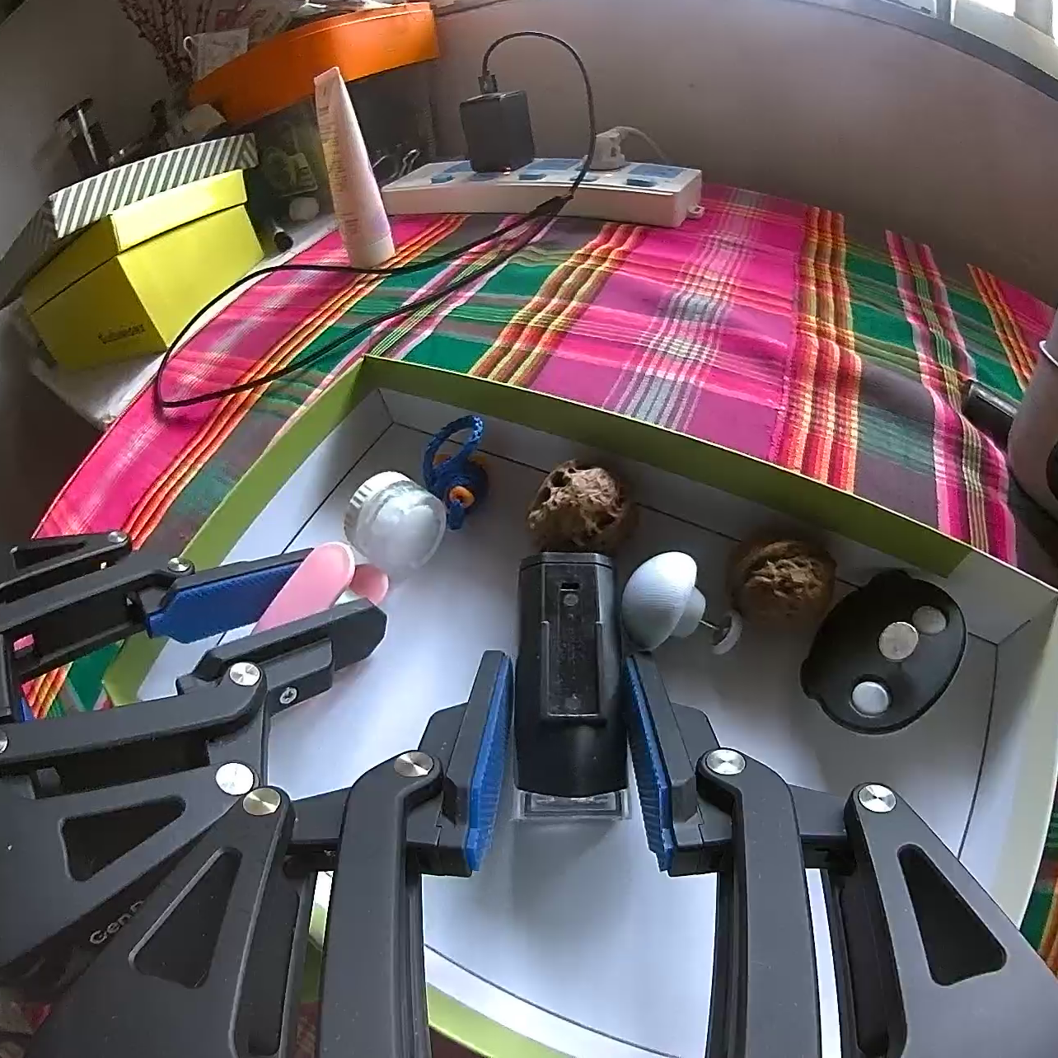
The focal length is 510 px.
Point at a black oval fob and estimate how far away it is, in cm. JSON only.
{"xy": [882, 650], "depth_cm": 10.2}
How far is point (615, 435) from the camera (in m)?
0.139
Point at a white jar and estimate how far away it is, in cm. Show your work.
Position in the image: (394, 523)
Endpoints: (372, 568), (415, 481)
Size in the image = √((415 − 372)² + (568 − 481)²) = 97 px
True size ≈ 2.8 cm
Depth = focal length × true size ÷ size in the image = 510 × 2.8 ÷ 97 = 14.7 cm
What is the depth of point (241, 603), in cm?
11.9
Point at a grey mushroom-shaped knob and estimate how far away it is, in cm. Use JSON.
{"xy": [662, 596], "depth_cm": 11.6}
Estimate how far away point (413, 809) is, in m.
0.071
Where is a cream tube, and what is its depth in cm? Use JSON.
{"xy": [352, 168], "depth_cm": 22.9}
